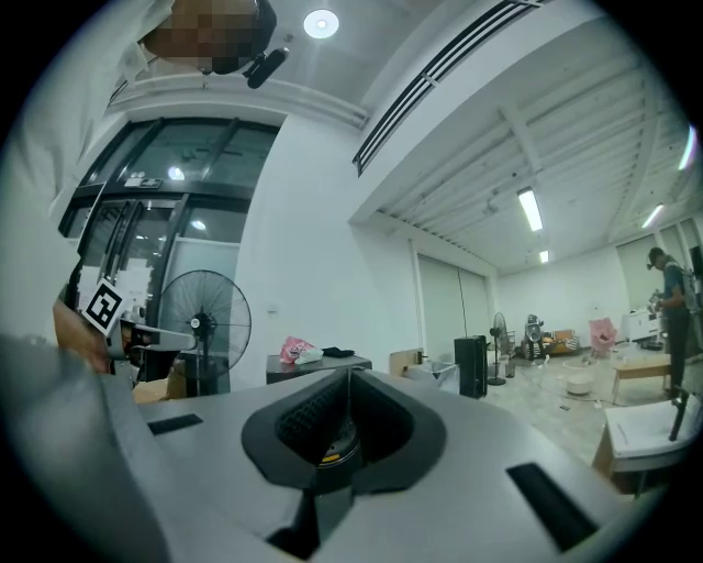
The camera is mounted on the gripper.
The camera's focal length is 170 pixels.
What's the straight distance from the spot at pixel (457, 351) over to the spot at pixel (258, 168), in meters?
4.40

What's the straight distance from the spot at pixel (338, 231) over to the spot at pixel (497, 197), in meters?
2.28

What's the straight distance from the spot at pixel (327, 249) over to the spot at pixel (309, 210), in meters?
0.55

